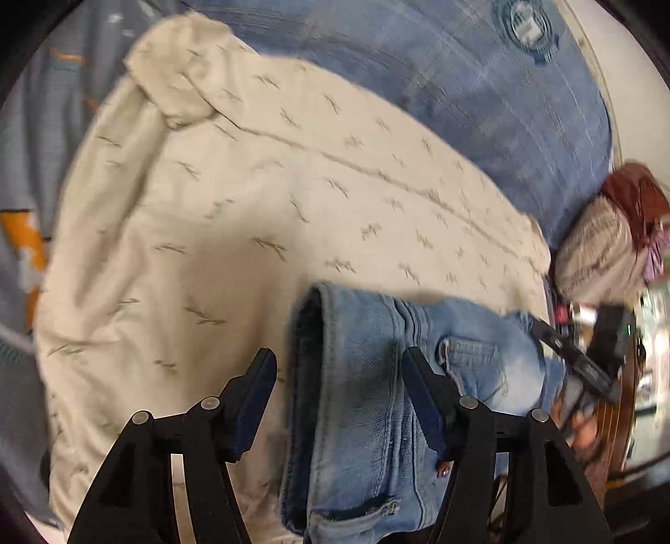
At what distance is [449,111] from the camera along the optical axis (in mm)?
312

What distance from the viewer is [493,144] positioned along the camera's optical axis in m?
0.361

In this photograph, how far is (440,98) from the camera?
0.968ft

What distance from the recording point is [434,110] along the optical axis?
310 mm

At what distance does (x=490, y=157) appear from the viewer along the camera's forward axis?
1.250 ft

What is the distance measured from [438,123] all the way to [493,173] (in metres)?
0.176

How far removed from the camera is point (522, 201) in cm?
46.8

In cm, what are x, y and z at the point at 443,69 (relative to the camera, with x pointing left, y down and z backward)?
(-15.2, -30.3, -25.5)

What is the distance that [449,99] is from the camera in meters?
0.296

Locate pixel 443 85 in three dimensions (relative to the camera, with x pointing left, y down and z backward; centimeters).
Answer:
(-15.7, -28.6, -27.8)

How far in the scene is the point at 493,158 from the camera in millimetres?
383

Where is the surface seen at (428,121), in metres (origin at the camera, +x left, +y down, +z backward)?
(-0.139, -0.242, -0.326)

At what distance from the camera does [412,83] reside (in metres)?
0.275
